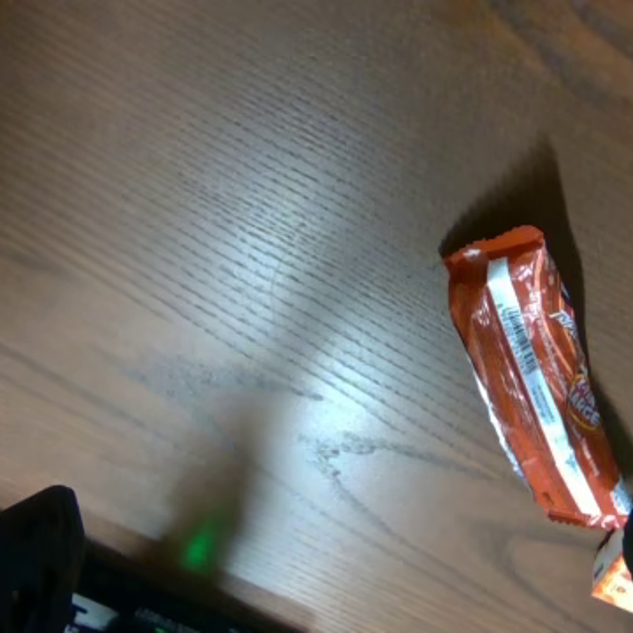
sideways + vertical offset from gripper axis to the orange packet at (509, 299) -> Right by 6.5 centimeters, down by 2.4 centimeters.
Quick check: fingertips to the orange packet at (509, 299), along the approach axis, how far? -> About 14.3 centimeters.
